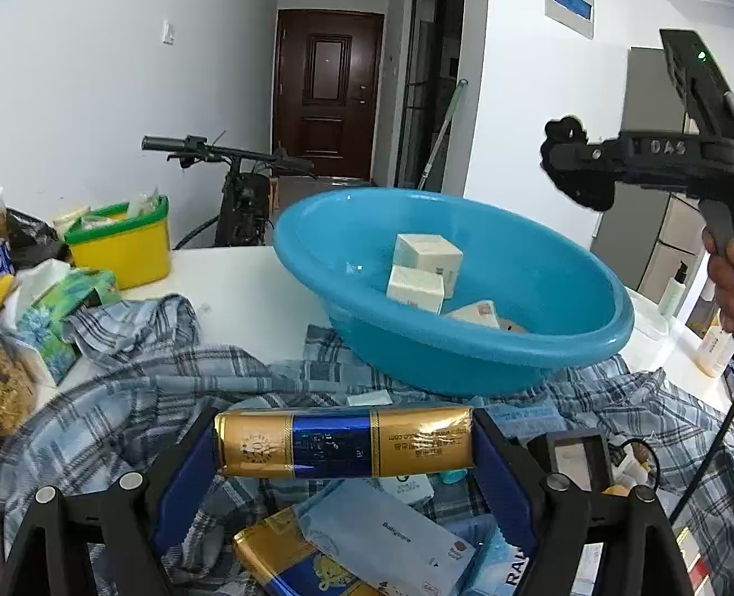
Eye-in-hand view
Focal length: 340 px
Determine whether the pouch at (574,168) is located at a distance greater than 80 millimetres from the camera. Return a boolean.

true

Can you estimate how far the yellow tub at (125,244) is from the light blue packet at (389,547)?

approximately 385 millimetres

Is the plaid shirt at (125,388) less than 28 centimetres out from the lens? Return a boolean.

true

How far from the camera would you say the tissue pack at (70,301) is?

approximately 226 millimetres

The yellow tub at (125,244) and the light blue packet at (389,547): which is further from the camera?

the yellow tub

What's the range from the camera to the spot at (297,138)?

approximately 3649 millimetres

